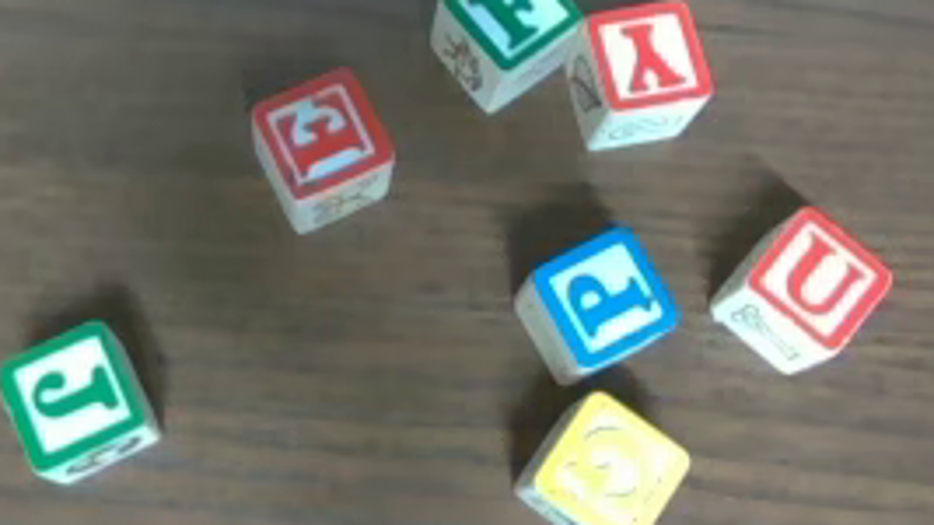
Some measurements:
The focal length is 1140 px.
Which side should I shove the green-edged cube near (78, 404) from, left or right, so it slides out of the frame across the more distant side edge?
left
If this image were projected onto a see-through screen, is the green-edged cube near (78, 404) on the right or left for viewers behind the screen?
right
